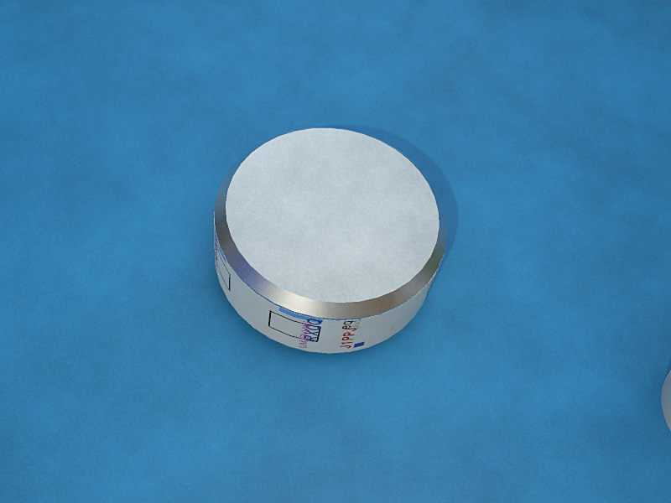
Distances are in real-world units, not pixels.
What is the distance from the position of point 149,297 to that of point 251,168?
0.201 feet

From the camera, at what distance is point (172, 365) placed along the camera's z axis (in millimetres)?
277

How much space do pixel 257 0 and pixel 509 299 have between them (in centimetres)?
19.6

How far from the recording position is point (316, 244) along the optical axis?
10.65 inches

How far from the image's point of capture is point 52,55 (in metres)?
0.35

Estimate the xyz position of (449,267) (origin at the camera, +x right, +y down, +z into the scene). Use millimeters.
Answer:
(46, 7, 314)

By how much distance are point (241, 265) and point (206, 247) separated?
0.150 feet

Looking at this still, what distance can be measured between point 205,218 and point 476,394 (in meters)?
0.13

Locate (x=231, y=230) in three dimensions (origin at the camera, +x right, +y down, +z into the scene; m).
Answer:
(-0.036, -0.007, 0.269)

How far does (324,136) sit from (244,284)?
70mm

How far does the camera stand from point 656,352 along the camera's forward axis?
0.30m

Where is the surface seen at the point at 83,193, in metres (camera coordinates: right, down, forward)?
(-0.101, -0.023, 0.313)

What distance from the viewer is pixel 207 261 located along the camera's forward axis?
302 mm

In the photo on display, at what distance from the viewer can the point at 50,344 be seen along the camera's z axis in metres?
0.28

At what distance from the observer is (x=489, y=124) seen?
1.183ft

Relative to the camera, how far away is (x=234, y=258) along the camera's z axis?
266mm

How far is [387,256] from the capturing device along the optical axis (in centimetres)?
27.1

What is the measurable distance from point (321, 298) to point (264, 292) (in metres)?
0.02
